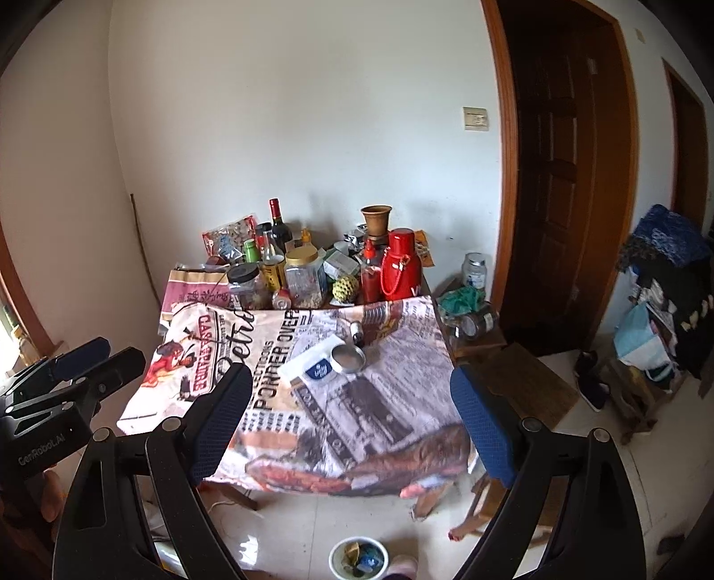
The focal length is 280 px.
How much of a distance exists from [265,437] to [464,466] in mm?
352

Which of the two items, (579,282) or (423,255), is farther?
(579,282)

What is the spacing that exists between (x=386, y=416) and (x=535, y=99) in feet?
6.370

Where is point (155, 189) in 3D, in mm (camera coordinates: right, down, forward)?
(-800, -435, 868)

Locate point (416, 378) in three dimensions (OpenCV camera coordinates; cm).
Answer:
(13.2, 16.3, 50.9)

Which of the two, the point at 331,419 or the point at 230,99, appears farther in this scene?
the point at 230,99

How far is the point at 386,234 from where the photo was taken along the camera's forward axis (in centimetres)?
73.9

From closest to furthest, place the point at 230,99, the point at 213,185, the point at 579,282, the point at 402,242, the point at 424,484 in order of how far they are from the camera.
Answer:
the point at 424,484 < the point at 402,242 < the point at 230,99 < the point at 213,185 < the point at 579,282

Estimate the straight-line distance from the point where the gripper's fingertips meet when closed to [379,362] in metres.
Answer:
0.451

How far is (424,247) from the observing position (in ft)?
2.985

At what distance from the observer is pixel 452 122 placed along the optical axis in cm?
73.9

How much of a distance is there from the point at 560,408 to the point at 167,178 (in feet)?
5.319

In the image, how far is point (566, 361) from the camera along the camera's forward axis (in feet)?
4.003

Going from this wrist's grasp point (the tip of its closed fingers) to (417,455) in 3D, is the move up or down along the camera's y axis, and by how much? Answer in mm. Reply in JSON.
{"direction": "down", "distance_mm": 216}

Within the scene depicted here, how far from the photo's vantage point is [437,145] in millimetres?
791

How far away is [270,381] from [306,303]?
28.0 cm

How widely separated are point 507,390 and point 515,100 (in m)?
0.990

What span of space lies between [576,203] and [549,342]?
91.1 centimetres

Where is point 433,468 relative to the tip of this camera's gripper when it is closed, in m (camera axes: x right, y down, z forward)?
(0.136, 0.244, 0.236)

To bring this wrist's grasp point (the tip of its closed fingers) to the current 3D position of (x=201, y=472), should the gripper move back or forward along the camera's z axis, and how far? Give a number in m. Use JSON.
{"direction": "back", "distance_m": 0.066}

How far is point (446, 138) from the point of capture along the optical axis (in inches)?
30.39

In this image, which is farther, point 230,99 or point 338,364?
point 230,99

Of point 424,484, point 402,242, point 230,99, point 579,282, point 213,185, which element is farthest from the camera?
point 579,282

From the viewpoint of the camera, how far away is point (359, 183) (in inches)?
34.55

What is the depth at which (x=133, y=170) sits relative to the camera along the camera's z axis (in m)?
0.810

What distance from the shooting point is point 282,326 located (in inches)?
27.82

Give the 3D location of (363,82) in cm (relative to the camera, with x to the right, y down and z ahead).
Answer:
(4.8, -68.0, 68.7)
